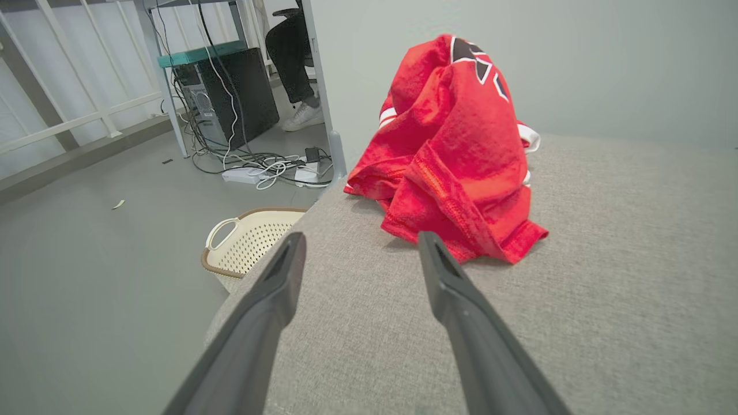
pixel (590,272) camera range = 8.1 inches
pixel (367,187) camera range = 12.0 inches
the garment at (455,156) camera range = 8.9 inches
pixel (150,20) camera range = 47.8 inches
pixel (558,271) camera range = 8.3 inches
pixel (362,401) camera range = 6.8 inches
